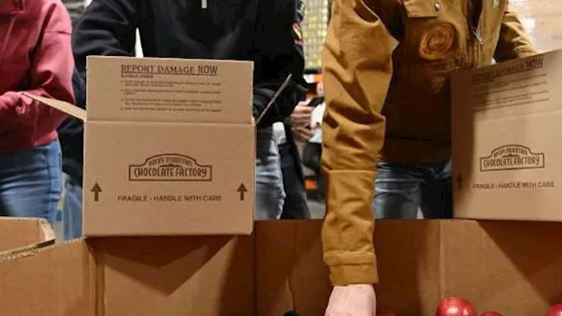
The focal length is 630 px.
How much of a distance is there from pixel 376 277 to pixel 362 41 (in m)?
0.51

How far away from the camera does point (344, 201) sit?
1338 mm

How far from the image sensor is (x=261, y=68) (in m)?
1.95

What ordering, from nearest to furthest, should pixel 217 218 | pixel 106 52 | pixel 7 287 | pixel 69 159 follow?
pixel 7 287, pixel 217 218, pixel 106 52, pixel 69 159

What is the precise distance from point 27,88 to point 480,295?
1.57 m

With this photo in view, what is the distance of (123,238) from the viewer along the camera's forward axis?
150cm

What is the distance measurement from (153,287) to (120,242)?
136mm

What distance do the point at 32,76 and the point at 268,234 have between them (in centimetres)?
102

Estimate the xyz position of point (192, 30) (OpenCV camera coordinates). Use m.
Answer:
(-0.27, -0.39, 1.88)

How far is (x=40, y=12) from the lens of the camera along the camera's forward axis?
2.09 meters

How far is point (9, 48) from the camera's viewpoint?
6.73ft

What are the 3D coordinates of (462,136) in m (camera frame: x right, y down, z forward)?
(0.47, -0.06, 1.59)

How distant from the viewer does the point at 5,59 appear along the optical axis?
205cm

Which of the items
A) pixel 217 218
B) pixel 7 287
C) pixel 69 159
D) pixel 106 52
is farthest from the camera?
pixel 69 159

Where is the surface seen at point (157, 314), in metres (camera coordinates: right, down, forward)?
(-0.29, 0.37, 1.55)

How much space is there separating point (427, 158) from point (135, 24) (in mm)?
970

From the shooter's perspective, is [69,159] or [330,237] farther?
[69,159]

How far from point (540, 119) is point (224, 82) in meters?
0.73

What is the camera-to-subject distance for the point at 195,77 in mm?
1418

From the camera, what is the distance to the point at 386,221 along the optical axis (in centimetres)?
163

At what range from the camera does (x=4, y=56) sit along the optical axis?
6.71ft

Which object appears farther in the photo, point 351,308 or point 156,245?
point 156,245

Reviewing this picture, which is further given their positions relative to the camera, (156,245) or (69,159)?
(69,159)
